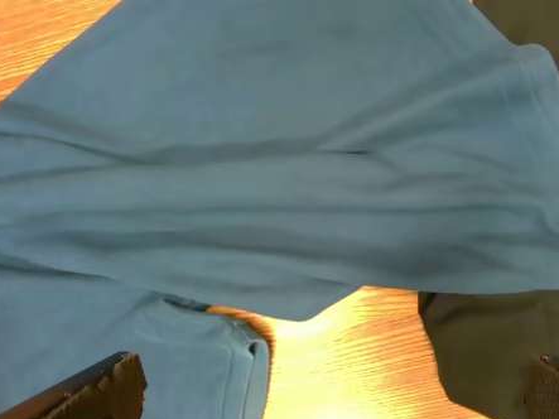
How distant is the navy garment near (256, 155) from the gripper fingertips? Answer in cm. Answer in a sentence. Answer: From the fingertips, the distance to the navy garment near (256, 155) comes to 28.3 cm.
